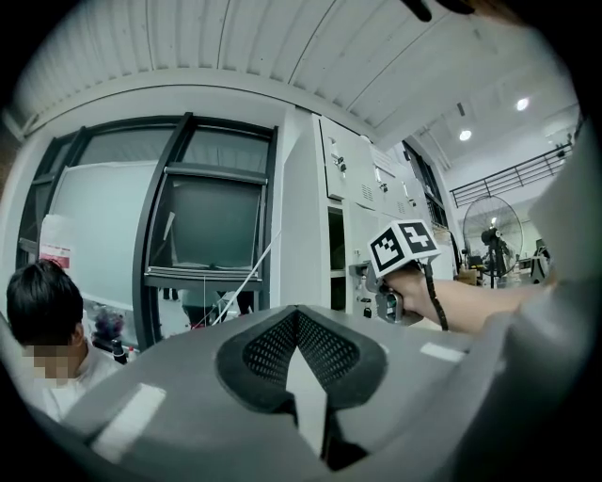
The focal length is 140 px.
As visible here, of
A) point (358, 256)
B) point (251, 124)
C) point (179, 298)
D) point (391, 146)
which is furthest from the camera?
point (391, 146)

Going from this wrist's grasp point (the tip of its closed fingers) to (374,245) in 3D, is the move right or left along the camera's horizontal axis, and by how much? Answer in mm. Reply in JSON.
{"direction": "right", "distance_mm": 114}

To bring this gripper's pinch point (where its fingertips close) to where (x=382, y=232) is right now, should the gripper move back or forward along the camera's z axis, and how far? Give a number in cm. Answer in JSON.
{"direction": "forward", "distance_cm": 9.4}

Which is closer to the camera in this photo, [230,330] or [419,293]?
[230,330]

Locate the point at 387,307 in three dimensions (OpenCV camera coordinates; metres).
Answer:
(0.149, 0.114, 0.207)

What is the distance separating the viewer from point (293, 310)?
0.10 metres

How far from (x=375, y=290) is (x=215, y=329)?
0.742ft

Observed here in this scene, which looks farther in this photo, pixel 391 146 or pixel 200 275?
pixel 391 146

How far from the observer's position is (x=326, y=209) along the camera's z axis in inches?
17.41

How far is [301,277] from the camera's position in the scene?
1.670 ft

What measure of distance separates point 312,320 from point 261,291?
97.4 cm

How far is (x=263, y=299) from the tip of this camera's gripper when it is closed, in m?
0.96

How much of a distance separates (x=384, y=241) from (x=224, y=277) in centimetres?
97.3

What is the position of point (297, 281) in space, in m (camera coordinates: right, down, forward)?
(-0.008, 0.159, 0.540)

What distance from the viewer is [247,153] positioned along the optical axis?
4.094ft

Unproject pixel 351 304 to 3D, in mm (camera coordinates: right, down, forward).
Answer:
(123, 152, 309)

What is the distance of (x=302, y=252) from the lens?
520mm

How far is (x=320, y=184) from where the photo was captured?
44.8 cm

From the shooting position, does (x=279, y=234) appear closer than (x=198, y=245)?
Yes

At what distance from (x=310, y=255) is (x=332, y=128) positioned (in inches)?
22.50

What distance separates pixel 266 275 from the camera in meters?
0.97

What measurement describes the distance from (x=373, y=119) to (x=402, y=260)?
2.12 metres

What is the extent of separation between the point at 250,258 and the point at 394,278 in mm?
1059

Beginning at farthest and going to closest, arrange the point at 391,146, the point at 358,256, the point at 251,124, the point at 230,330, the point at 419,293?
the point at 391,146, the point at 251,124, the point at 358,256, the point at 419,293, the point at 230,330

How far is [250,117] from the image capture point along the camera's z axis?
43.83 inches

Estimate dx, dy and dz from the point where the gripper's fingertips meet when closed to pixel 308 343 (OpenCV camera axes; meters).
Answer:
(-0.001, 0.022, -0.020)

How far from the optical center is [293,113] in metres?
1.07
